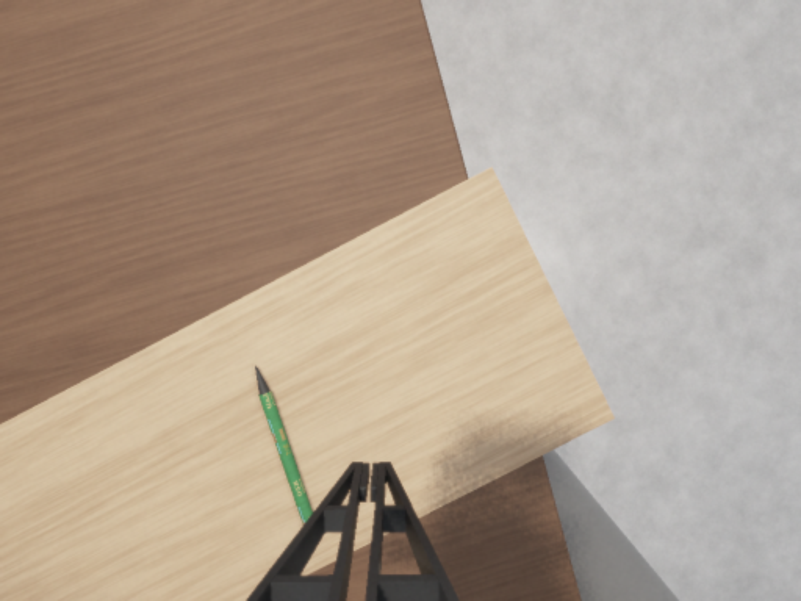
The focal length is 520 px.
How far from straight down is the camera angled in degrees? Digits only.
6

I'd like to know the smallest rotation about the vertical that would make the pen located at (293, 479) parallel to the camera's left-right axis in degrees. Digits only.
73

